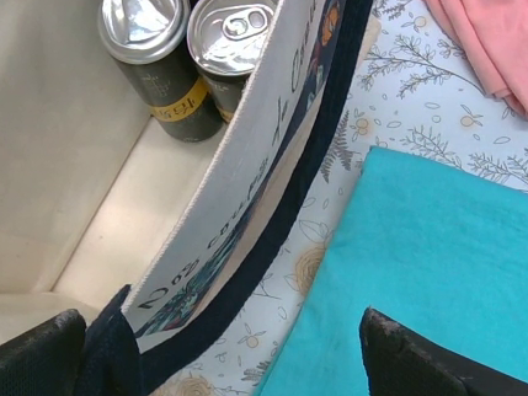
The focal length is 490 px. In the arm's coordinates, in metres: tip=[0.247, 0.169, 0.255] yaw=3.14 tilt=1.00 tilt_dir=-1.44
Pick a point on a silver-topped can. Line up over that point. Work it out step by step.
Silver-topped can: at (230, 21)
Going straight down, the gripper lands at: (287, 315)
Error right in the picture ≈ -0.014 m
Error up in the picture ≈ 0.158 m
Picture right, in the arm's axes = (cos(yaw), sin(yaw)) = (cos(3.14), sin(3.14)) = (-1.000, 0.002)
Picture up, in the arm's axes = (-sin(yaw), cos(yaw)) = (-0.002, -1.000)
Move = error right × picture right + error up × picture up = -0.014 × (-1.000, 0.002) + 0.158 × (-0.002, -1.000) = (0.014, -0.158) m
Goal = tip + move = (0.247, 0.169) + (0.014, -0.158) = (0.261, 0.011) m
Distance to move = √(0.014² + (-0.158)²) = 0.159 m
Lined up already (within 0.02 m)? 0.159 ≥ 0.02, so no
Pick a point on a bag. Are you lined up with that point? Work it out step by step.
Bag: at (9, 185)
Going straight down, the gripper lands at: (287, 315)
Error right in the picture ≈ -0.169 m
Error up in the picture ≈ 0.086 m
Picture right, in the arm's axes = (cos(yaw), sin(yaw)) = (cos(3.14), sin(3.14)) = (-1.000, 0.002)
Picture up, in the arm's axes = (-sin(yaw), cos(yaw)) = (-0.002, -1.000)
Move = error right × picture right + error up × picture up = -0.169 × (-1.000, 0.002) + 0.086 × (-0.002, -1.000) = (0.169, -0.086) m
Goal = tip + move = (0.247, 0.169) + (0.169, -0.086) = (0.416, 0.083) m
Distance to move = √(0.169² + (-0.086)²) = 0.190 m
Lined up (within 0.02 m)? 0.190 ≥ 0.02, so no
